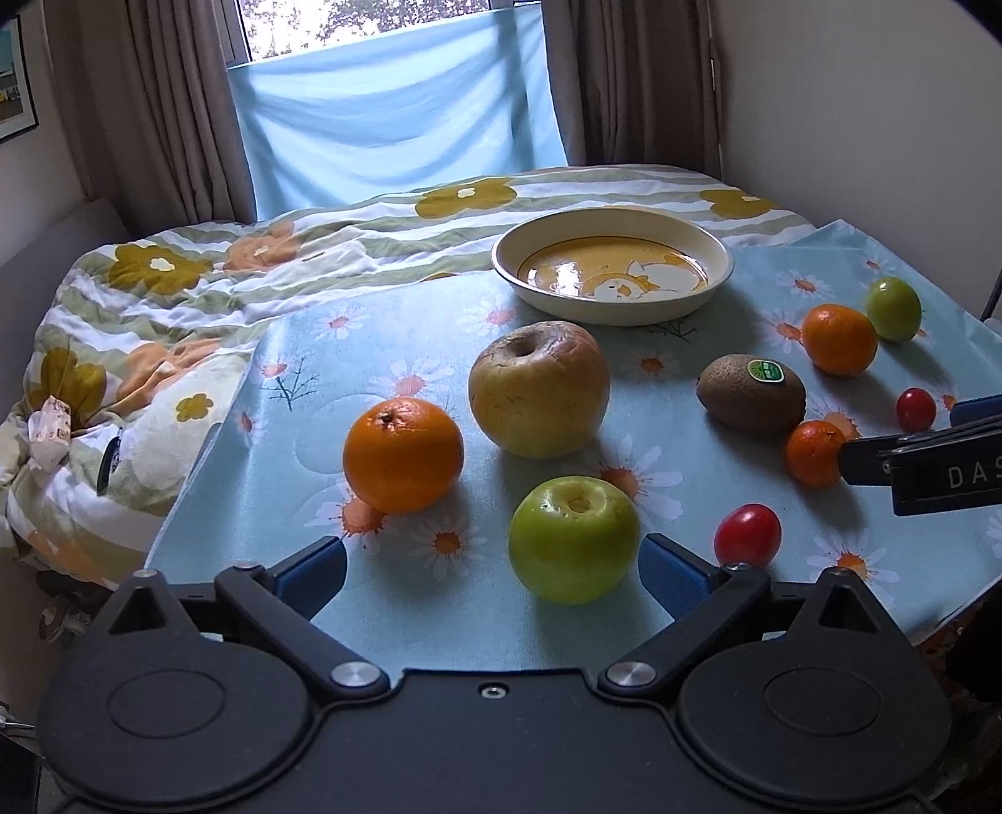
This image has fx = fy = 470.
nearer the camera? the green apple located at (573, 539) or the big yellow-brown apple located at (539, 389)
green apple

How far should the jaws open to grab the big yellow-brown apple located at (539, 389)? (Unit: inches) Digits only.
2.7

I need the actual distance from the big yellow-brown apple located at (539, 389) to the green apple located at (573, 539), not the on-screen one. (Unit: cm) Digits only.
7.4

